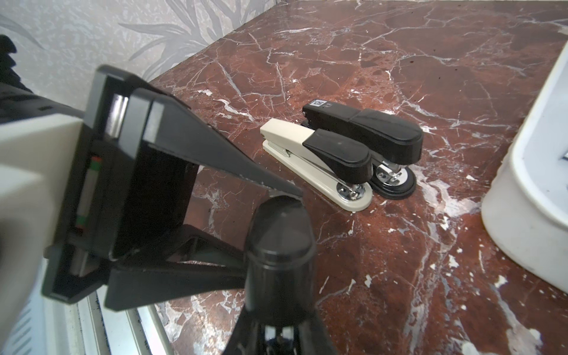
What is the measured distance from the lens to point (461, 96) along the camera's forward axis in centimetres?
25.8

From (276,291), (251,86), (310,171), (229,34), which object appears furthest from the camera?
(229,34)

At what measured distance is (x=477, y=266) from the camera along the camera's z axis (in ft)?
0.51

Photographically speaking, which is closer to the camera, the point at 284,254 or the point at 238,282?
the point at 284,254

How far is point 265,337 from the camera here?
0.06 metres

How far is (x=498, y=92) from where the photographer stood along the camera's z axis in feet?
0.82

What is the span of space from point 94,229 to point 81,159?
1.12 inches

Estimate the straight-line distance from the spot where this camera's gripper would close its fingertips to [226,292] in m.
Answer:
0.11

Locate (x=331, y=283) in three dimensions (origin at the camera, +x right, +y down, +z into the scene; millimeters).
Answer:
(47, 83, 170)

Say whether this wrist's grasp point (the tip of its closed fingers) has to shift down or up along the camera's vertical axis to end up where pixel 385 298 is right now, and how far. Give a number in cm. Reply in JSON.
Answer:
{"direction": "down", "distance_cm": 3.7}

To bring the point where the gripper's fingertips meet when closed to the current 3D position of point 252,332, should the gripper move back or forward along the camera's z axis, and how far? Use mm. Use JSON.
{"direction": "back", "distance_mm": 30}

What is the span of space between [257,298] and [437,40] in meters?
0.47

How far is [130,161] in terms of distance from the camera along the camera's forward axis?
3.33 inches

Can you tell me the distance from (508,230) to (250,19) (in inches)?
32.55

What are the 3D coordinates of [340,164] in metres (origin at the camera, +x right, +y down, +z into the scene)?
(0.052, -0.011, 0.165)

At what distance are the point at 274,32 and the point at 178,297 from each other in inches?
23.70

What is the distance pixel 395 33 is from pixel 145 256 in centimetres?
51.1

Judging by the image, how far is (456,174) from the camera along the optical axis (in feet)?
0.66

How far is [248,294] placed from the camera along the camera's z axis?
0.233 ft

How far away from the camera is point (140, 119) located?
84 millimetres

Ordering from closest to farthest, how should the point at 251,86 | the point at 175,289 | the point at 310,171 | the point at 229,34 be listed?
the point at 175,289 < the point at 310,171 < the point at 251,86 < the point at 229,34

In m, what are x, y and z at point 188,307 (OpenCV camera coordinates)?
(-0.081, 0.111, 0.184)

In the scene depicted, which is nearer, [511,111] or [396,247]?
[396,247]

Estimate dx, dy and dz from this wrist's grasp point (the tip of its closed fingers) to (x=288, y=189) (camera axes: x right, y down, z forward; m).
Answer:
(0.007, -0.045, 0.012)

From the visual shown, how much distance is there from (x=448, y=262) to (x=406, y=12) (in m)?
0.50

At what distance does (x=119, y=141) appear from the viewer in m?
0.08

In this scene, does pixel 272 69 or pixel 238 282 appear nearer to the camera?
pixel 238 282
